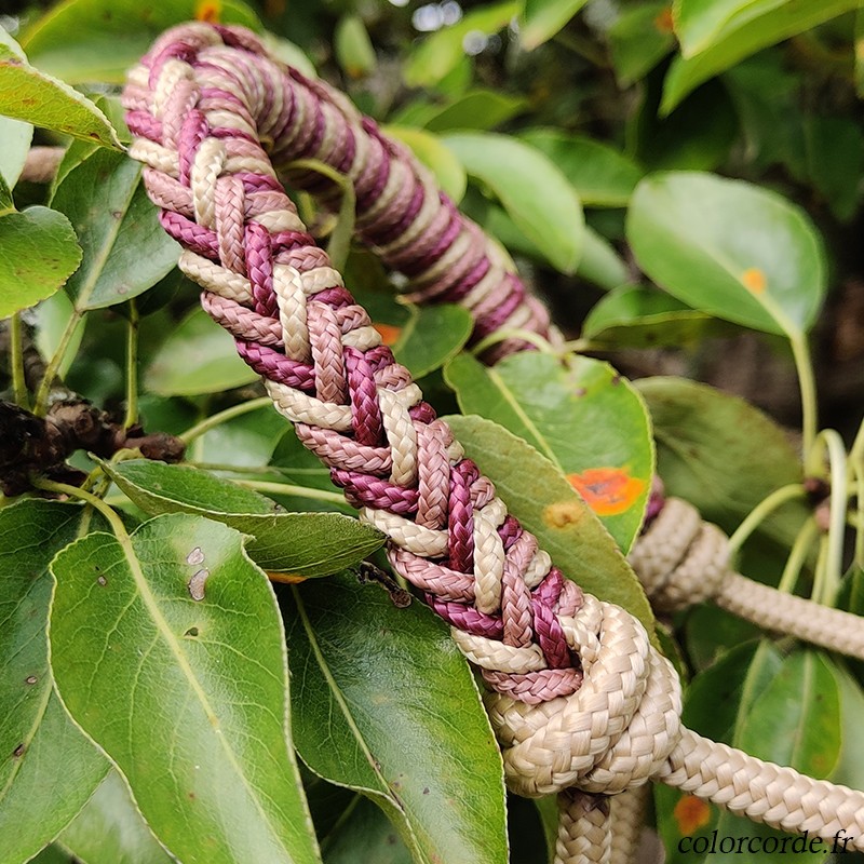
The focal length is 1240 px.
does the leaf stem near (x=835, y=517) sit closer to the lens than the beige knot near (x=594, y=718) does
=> No.
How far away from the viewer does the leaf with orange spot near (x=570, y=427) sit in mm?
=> 223 mm.
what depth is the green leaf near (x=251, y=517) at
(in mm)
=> 170 mm.
